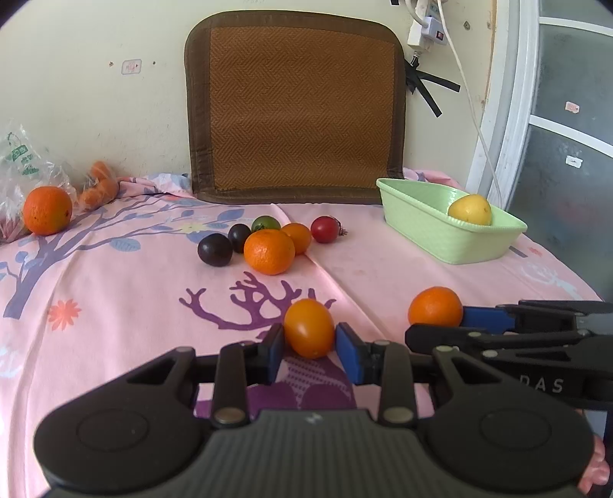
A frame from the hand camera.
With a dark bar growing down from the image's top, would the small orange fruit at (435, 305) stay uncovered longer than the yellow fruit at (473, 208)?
yes
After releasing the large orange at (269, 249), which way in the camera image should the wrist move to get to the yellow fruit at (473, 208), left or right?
right
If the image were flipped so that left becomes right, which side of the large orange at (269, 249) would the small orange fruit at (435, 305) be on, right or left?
left
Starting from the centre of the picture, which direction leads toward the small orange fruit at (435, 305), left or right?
right
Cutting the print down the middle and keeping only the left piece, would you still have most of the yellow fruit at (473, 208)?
no
